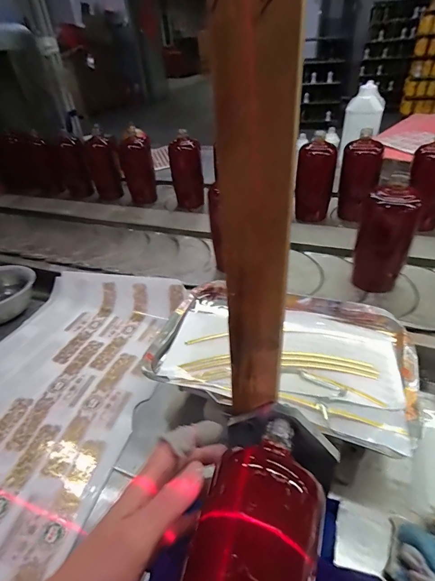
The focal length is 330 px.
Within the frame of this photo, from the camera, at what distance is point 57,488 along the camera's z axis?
1.165ft

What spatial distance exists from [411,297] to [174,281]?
39.3 cm

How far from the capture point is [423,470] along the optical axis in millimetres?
356

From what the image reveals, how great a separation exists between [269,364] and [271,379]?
1.7 cm

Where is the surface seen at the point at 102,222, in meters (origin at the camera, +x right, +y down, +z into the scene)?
(-0.295, -0.174, 0.856)

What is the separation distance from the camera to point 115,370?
49.0 cm

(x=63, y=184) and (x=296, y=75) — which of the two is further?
(x=63, y=184)

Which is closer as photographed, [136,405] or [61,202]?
[136,405]

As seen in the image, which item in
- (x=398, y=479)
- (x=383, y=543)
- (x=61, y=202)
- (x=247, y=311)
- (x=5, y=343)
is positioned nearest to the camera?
(x=247, y=311)

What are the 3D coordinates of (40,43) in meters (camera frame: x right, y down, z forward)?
(-0.531, -0.739, 1.000)

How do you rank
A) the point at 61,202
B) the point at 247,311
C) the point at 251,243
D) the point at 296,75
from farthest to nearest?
the point at 61,202
the point at 247,311
the point at 251,243
the point at 296,75

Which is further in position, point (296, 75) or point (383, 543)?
point (383, 543)

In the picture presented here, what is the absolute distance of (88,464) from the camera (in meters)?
0.378

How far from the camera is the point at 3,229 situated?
84.3cm

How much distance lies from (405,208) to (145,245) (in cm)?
52.2

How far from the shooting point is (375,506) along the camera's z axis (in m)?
0.327

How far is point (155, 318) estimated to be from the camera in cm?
57.8

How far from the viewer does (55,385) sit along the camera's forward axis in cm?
46.7

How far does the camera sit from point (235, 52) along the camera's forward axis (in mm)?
153

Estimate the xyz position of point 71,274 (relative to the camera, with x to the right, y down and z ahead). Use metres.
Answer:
(-0.286, -0.031, 0.654)

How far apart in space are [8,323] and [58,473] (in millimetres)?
313

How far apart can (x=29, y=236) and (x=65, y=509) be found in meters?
0.673

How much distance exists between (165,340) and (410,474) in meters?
0.314
